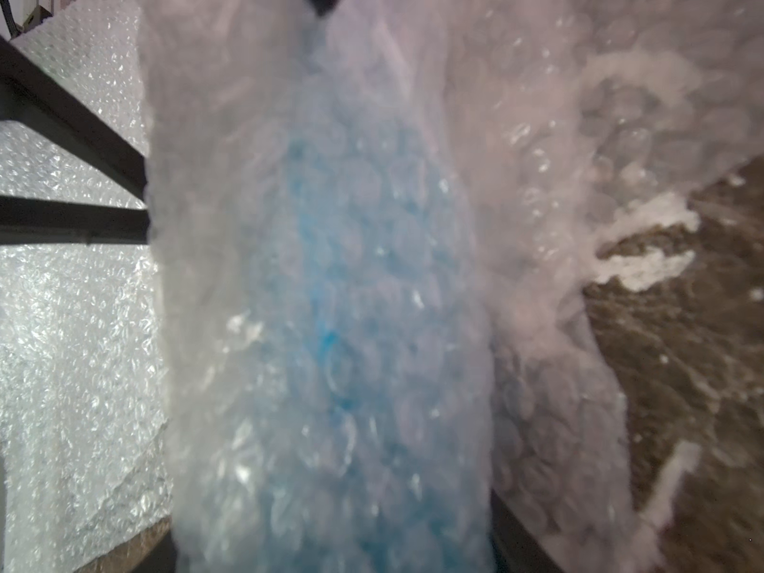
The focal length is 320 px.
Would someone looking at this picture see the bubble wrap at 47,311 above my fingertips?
Yes.
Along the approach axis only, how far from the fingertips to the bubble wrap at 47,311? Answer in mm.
Around 124 millimeters forward.
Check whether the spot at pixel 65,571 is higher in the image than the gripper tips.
No.
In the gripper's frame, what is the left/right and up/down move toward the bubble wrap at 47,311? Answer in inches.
Go 8.0 inches left and 0.9 inches down.
